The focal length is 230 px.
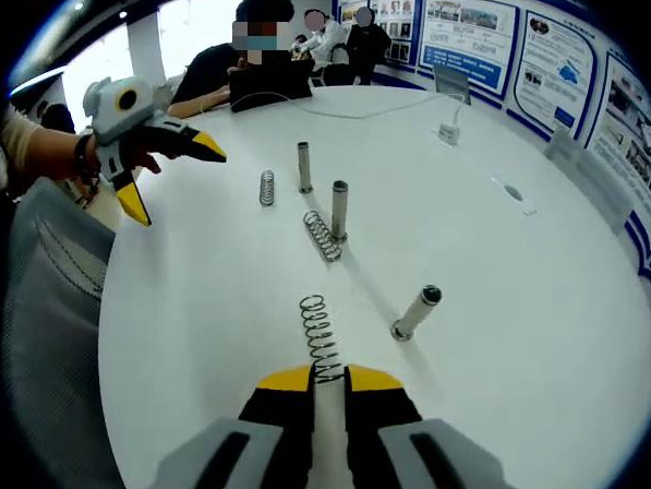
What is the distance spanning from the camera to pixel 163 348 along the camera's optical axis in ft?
0.442

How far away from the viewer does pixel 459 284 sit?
176 millimetres

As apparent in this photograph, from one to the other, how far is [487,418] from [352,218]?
0.217m

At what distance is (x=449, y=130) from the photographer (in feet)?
1.142

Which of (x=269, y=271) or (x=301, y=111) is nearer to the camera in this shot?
(x=269, y=271)

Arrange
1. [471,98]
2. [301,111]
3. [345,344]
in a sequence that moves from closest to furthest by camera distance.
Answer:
[345,344] → [301,111] → [471,98]

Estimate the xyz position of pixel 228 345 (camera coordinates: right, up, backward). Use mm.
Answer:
(-70, -71, -143)

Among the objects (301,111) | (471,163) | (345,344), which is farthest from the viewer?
(301,111)

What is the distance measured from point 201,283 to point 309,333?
0.103 m

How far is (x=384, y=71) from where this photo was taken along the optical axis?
8.306 feet

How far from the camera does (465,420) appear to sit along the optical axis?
0.102 metres

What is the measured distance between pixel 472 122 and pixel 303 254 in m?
0.706

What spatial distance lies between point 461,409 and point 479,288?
0.357ft

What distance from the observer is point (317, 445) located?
100 mm

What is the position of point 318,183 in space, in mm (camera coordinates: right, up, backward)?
(-8, 71, -264)

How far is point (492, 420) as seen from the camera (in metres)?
0.097

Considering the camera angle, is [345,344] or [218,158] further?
[218,158]

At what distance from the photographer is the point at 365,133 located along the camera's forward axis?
37.0 cm

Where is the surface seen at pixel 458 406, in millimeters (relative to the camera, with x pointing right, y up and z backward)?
(93, -112, -111)

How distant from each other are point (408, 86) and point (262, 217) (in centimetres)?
309.4

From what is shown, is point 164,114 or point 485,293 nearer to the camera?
point 485,293

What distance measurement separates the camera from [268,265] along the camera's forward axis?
0.619 feet

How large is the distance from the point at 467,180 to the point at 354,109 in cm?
32.0
